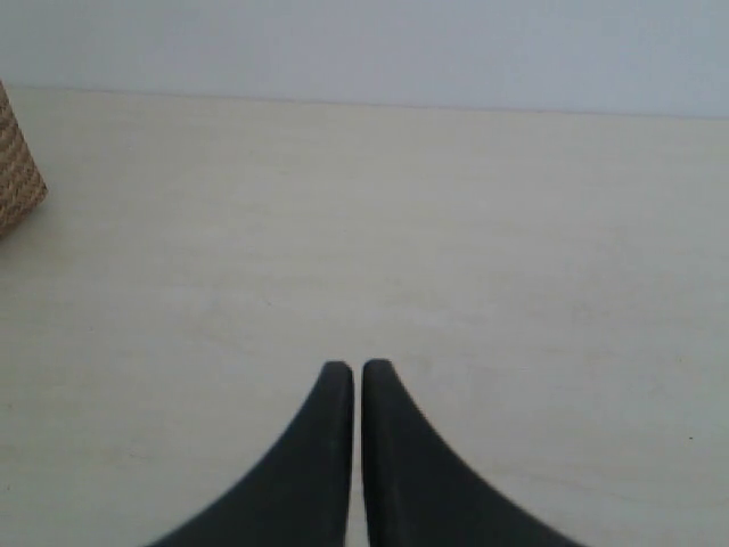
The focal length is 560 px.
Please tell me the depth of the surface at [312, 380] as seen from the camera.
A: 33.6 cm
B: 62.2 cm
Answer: A
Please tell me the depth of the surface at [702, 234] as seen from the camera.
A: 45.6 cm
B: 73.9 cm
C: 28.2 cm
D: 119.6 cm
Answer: A
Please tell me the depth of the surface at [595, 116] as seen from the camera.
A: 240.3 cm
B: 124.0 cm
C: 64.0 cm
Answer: C
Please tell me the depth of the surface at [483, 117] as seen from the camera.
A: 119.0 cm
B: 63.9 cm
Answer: B
